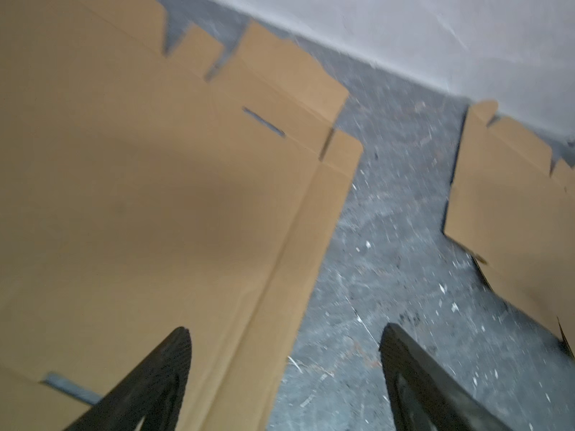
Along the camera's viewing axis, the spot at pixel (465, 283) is 32.0 cm out.
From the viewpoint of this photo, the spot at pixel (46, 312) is 17.6 cm away.
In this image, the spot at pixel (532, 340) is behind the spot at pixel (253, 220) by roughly 8.2 cm.
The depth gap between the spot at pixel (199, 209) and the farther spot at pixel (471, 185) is 15.3 cm.
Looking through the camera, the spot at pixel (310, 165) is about 28.9 cm away.
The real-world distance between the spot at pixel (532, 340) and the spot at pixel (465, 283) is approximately 11.8 cm.
